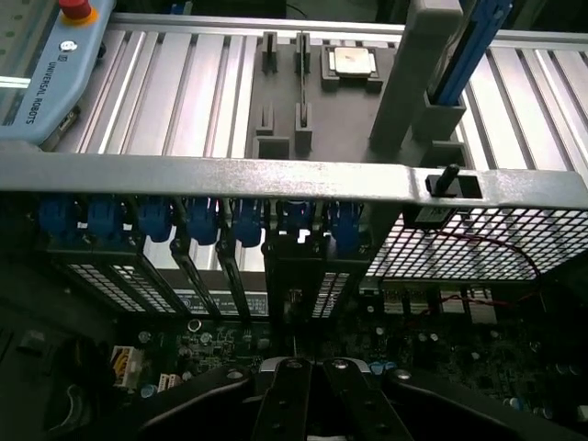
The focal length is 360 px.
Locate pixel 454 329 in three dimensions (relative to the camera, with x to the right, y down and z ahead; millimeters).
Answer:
(113, 73, 252)

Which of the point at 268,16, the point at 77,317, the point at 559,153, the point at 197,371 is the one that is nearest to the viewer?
the point at 77,317

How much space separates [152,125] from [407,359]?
0.31 m

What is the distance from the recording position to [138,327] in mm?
247

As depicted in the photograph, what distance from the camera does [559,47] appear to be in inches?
17.70

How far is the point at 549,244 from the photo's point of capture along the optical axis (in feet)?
0.61

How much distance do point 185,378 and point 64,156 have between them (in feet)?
0.52

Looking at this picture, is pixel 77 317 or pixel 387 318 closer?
pixel 77 317

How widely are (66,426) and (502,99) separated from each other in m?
0.48

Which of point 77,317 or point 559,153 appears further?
point 559,153

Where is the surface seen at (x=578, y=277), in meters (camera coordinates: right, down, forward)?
(0.169, 0.031, 0.211)

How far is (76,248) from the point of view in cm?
15.7

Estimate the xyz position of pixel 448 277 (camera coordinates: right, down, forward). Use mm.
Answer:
(99, 34, 230)

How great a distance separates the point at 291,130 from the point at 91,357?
25.5 cm

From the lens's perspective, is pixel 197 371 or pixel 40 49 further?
pixel 40 49

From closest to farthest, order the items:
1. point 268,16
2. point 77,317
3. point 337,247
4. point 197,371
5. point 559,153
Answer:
point 337,247, point 77,317, point 197,371, point 559,153, point 268,16

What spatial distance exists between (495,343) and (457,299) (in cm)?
5.0

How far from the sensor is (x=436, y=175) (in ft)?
0.43

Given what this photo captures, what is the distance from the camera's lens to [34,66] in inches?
14.11

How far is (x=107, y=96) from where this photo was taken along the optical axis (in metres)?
0.38

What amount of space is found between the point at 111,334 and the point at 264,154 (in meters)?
0.18

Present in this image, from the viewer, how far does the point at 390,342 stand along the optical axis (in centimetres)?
24.7

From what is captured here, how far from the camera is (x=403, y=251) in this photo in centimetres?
19.6
